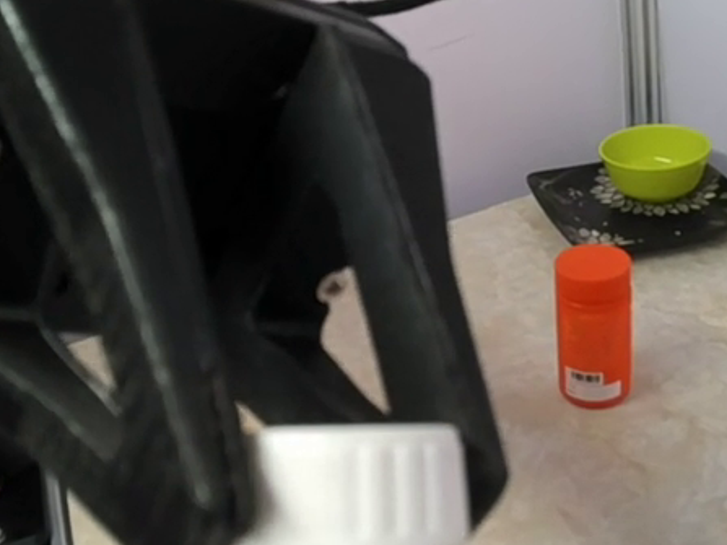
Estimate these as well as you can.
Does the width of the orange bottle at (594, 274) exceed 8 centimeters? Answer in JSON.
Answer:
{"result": false}
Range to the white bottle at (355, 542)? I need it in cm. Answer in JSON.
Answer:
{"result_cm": 7.4}
